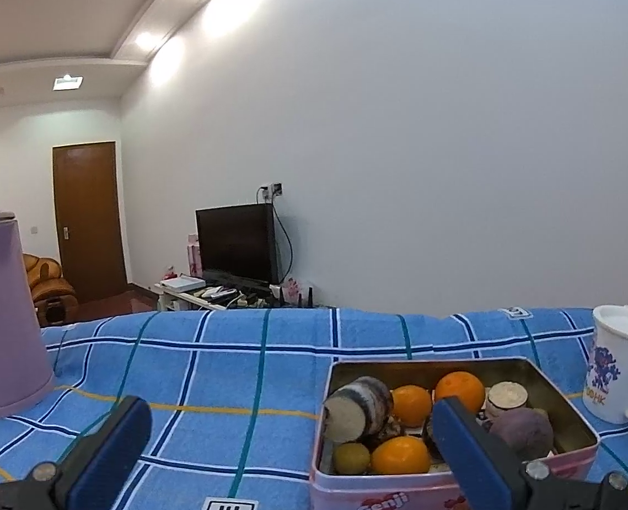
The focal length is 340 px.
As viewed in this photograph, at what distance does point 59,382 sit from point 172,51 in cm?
338.2

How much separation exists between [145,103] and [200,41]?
50.57 inches

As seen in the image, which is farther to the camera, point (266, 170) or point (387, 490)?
point (266, 170)

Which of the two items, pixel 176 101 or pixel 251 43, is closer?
pixel 251 43

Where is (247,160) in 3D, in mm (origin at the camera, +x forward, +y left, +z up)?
(2062, 408, 610)

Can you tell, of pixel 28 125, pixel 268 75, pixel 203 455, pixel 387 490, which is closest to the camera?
pixel 387 490

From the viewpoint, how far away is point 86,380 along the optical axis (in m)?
0.33

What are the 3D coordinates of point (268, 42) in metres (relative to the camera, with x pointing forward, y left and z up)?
(1.800, 0.250, 1.343)

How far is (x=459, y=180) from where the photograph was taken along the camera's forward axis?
120.8 centimetres

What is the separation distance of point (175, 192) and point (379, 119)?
2.09 meters

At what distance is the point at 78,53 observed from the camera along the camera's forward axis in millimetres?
2492

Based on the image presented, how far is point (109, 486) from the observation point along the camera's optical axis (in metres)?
0.06

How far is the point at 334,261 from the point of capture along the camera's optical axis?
5.549ft

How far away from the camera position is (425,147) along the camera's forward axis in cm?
128.4

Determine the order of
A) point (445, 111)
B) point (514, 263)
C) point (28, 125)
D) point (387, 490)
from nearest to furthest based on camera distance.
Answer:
point (387, 490) < point (514, 263) < point (445, 111) < point (28, 125)

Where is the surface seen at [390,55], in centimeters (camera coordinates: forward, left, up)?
(130.4, -35.2, 90.4)

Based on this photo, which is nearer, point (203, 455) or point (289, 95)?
point (203, 455)

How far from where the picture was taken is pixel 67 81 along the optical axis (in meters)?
2.86

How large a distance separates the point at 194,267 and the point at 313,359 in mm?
2347

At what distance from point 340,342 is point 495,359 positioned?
0.543 feet

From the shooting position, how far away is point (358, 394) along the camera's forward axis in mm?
216

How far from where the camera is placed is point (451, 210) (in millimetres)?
1249

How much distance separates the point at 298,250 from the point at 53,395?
1.59 m
